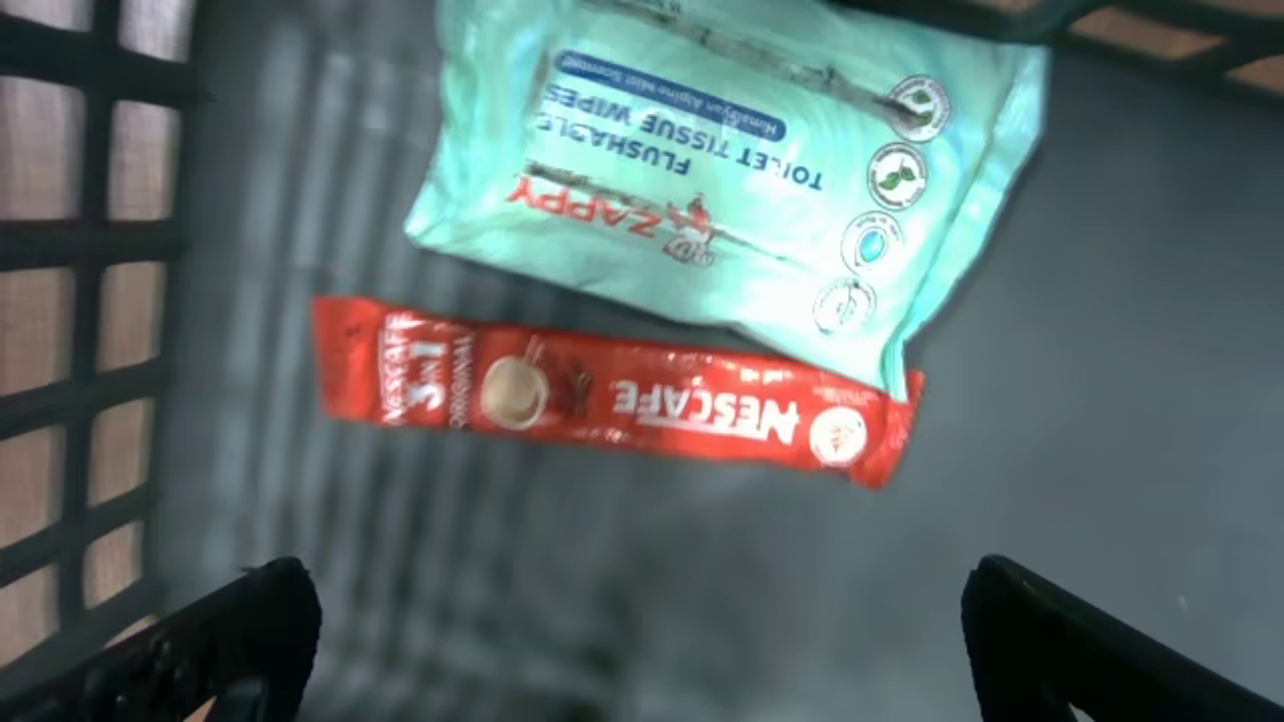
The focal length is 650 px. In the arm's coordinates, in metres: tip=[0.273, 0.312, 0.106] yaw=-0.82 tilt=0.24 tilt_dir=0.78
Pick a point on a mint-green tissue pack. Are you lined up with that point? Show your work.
Mint-green tissue pack: pixel (729, 161)
Going straight down, the gripper lands at: (642, 428)
Gap right in the image ≈ 0.018 m
Gap up in the image ≈ 0.066 m
Image right, in the arm's axes = (cos(yaw), sin(yaw)) = (cos(-0.82), sin(-0.82)) = (0.682, -0.731)
Image up, in the arm's axes = (-sin(yaw), cos(yaw)) = (0.731, 0.682)
Move = gap right * image right + gap up * image up = 0.018 * (0.682, -0.731) + 0.066 * (0.731, 0.682) = (0.061, 0.032) m
Goal = tip + move = (0.273, 0.312) + (0.061, 0.032) = (0.334, 0.344) m
Distance to move = sqrt(0.061^2 + 0.032^2) = 0.069 m
Lined up (within 0.02 m)? 0.069 >= 0.02, so no
